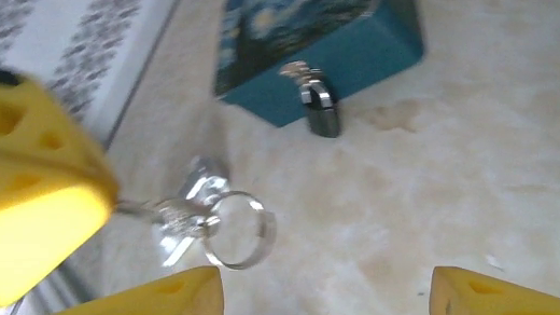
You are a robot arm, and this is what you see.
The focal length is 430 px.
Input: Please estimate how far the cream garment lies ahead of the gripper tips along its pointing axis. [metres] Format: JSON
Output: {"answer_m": null}
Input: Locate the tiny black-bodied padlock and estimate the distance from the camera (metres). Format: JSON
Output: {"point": [322, 112], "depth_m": 0.345}
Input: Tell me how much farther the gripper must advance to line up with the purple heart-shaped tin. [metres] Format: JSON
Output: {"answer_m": null}
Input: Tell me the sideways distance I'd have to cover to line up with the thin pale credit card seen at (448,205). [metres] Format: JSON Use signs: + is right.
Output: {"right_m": null}
